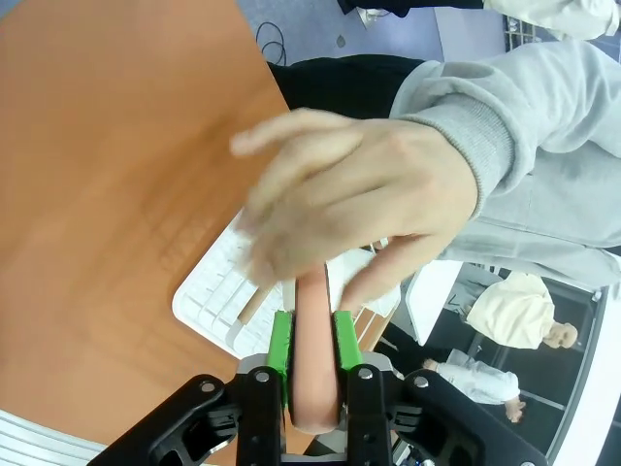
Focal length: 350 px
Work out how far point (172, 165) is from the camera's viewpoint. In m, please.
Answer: It's about 0.405 meters away.
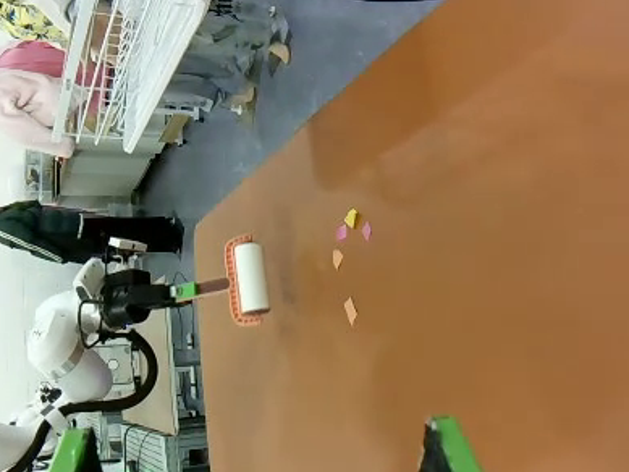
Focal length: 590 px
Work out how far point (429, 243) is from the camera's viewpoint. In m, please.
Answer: It's about 0.668 meters away.
